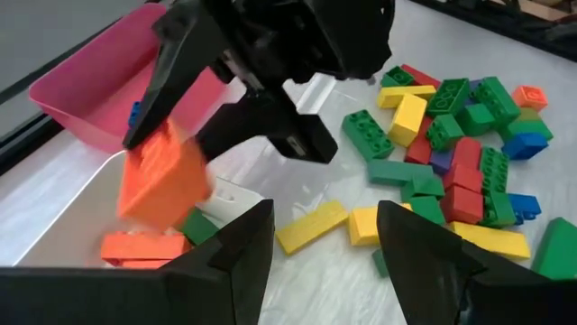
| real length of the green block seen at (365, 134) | 7 centimeters |
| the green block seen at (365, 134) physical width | 4 centimeters |
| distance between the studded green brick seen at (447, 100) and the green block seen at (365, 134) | 13 centimeters |
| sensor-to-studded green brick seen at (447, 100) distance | 37 centimeters |
